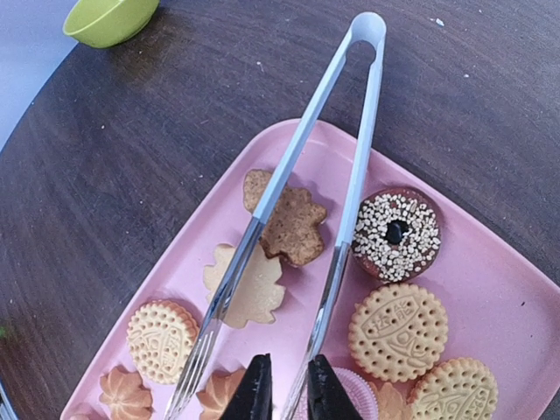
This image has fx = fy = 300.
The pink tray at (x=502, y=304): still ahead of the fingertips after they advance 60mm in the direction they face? Nope.
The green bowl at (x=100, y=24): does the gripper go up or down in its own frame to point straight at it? Up.
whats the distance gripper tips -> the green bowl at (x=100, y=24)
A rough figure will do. 288mm.
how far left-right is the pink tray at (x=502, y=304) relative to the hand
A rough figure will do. Right by 112mm.
